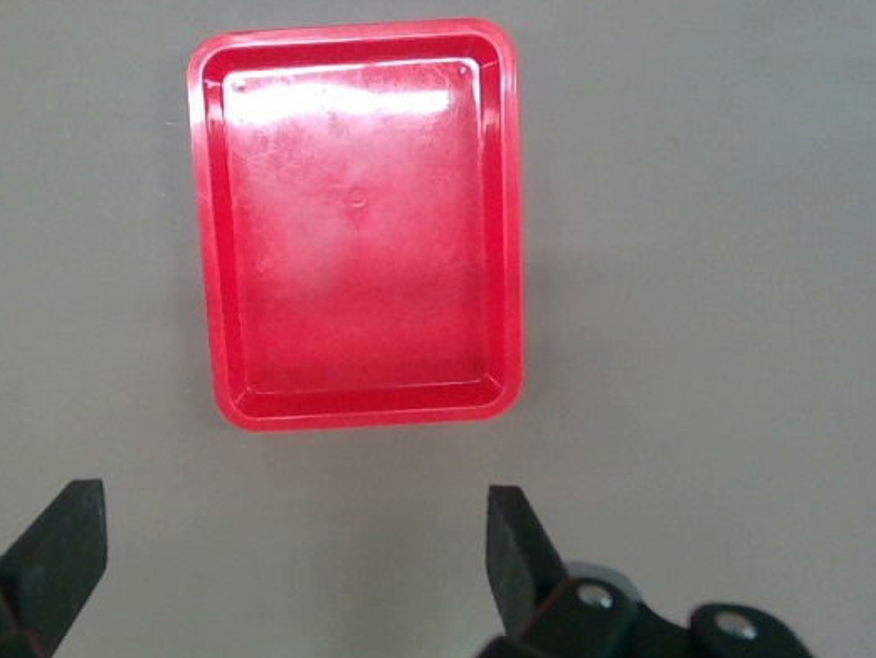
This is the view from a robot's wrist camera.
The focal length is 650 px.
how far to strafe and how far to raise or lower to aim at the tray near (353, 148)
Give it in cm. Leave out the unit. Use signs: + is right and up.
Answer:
(2.2, 11.0)
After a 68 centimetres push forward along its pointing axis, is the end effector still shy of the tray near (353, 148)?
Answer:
no
